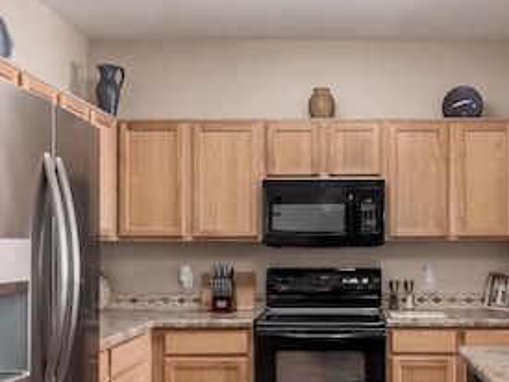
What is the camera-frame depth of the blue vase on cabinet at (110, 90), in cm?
385.7
